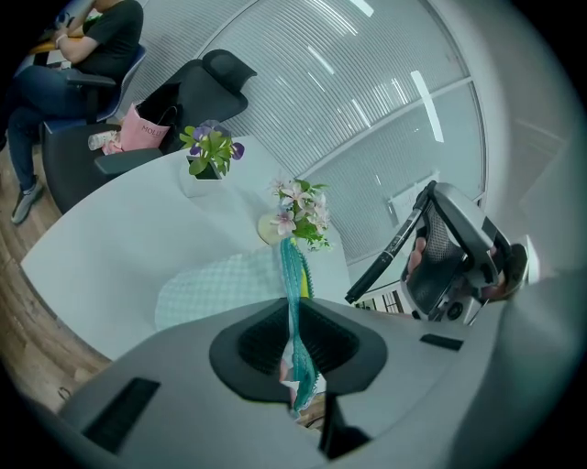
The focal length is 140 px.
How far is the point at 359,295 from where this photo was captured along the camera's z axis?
98 mm

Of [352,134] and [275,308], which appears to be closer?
[275,308]

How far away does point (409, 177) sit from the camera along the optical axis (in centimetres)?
79.4

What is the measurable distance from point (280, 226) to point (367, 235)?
1.079 m

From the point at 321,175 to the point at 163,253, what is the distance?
909 millimetres

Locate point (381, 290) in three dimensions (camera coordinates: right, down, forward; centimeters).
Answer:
(133.5, 88.3, 178.7)

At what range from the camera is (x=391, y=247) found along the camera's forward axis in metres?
0.098

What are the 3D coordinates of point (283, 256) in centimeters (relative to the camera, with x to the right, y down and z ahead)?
(-0.8, 2.1, 12.3)

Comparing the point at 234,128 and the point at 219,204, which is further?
the point at 234,128

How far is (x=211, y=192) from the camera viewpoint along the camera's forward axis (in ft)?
1.015

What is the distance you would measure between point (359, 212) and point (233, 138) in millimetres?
971

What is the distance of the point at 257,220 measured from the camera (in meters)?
0.404

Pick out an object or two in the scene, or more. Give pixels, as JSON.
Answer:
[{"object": "pale green checked pencil pouch", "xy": [220, 289]}]

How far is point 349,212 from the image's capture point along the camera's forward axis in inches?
40.36

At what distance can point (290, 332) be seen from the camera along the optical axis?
9.6 cm

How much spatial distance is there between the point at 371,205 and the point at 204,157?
1.089m

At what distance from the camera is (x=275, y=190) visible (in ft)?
1.091

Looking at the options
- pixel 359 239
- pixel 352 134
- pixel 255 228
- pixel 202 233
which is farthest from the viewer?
pixel 359 239
